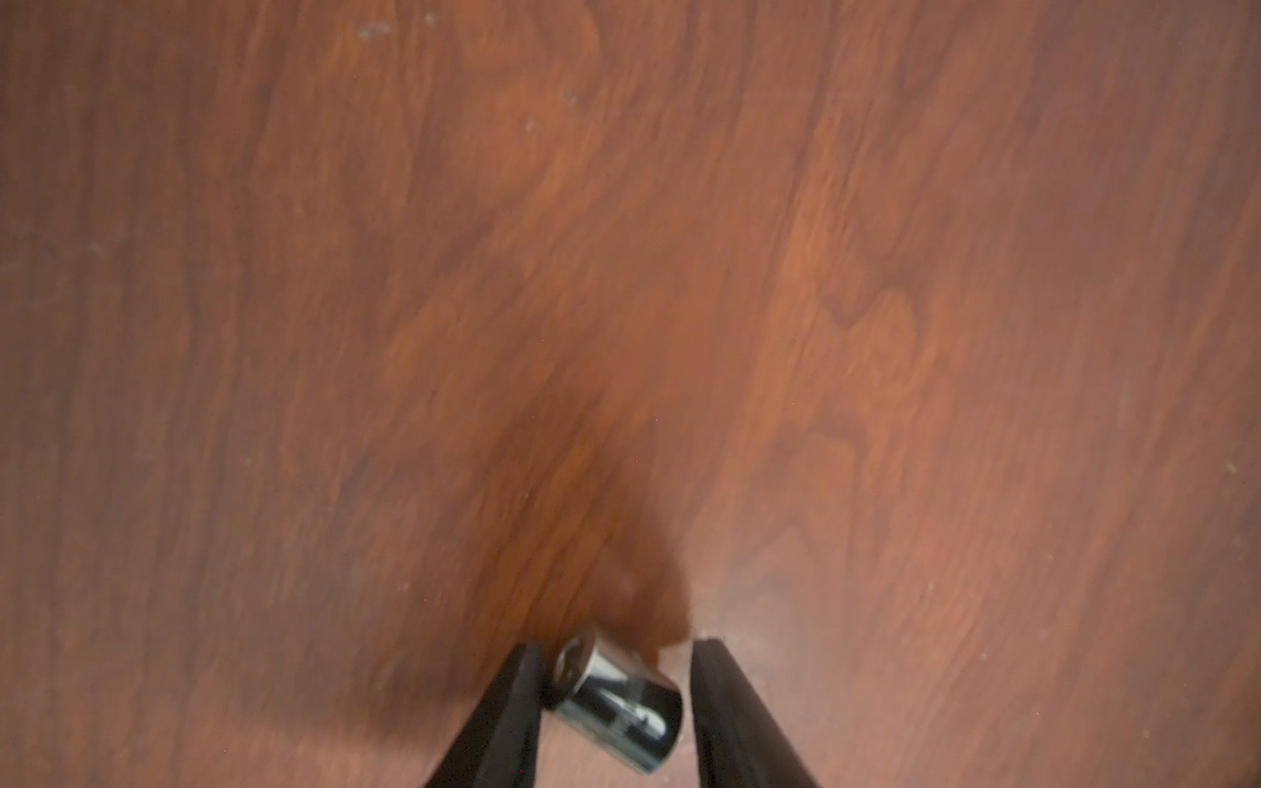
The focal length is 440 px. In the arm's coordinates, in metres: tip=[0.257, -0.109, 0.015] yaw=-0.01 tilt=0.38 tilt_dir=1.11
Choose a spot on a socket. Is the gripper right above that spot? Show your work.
Socket: pixel (618, 703)
Spot straight below the gripper: (622, 652)
Offset right in the image ~ -0.003 m
Offset up in the image ~ -0.001 m
Image right, in the arm's axes = (cos(yaw), sin(yaw)) = (cos(-0.01), sin(-0.01)) = (1.000, -0.010)
Image up, in the arm's axes = (-sin(yaw), cos(yaw)) = (0.010, 1.000)
Move = offset right * image right + offset up * image up = -0.003 * (1.000, -0.010) + (-0.001) * (0.010, 1.000) = (-0.003, -0.001) m
Target = tip + move = (0.257, -0.109) + (-0.003, -0.001) = (0.254, -0.110) m
Distance to move = sqrt((-0.003)**2 + (-0.001)**2) = 0.003 m
Lined up (within 0.02 m)? 0.003 < 0.02, so yes
